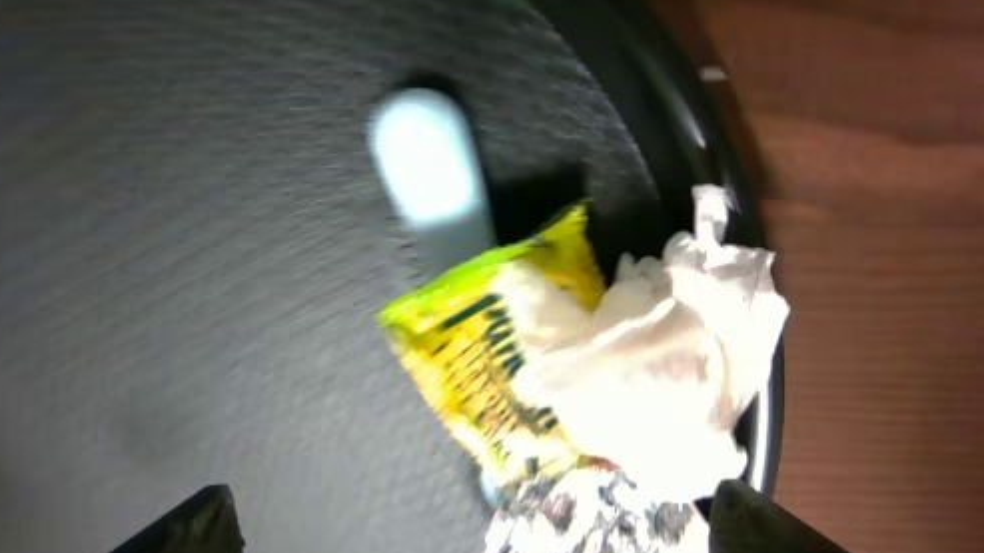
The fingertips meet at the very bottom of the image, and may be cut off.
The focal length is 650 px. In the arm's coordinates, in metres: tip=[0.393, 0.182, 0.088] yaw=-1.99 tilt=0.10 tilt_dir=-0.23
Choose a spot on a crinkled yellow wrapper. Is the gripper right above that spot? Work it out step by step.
Crinkled yellow wrapper: pixel (448, 322)
Going straight down, the gripper lands at: (481, 355)
Error right in the picture ≈ -0.008 m
Error up in the picture ≈ 0.010 m
Picture right, in the arm's axes = (cos(yaw), sin(yaw)) = (cos(-1.99), sin(-1.99)) = (-0.407, -0.913)
Picture up, in the arm's axes = (-sin(yaw), cos(yaw)) = (0.913, -0.407)
Move = error right × picture right + error up × picture up = -0.008 × (-0.407, -0.913) + 0.010 × (0.913, -0.407) = (0.012, 0.003) m
Goal = tip + move = (0.393, 0.182) + (0.012, 0.003) = (0.405, 0.185) m
Length of the move = √(0.012² + 0.003²) = 0.012 m
Lined up (within 0.02 m)? 0.012 < 0.02, so yes
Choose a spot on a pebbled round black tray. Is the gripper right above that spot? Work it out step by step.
Pebbled round black tray: pixel (128, 262)
Going straight down, the gripper lands at: (481, 355)
Error right in the picture ≈ -0.097 m
Error up in the picture ≈ 0.017 m
Picture right, in the arm's axes = (cos(yaw), sin(yaw)) = (cos(-1.99), sin(-1.99)) = (-0.407, -0.913)
Picture up, in the arm's axes = (-sin(yaw), cos(yaw)) = (0.913, -0.407)
Move = error right × picture right + error up × picture up = -0.097 × (-0.407, -0.913) + 0.017 × (0.913, -0.407) = (0.055, 0.082) m
Goal = tip + move = (0.393, 0.182) + (0.055, 0.082) = (0.448, 0.264) m
Length of the move = √(0.055² + 0.082²) = 0.099 m
Lined up (within 0.02 m)? 0.099 ≥ 0.02, so no
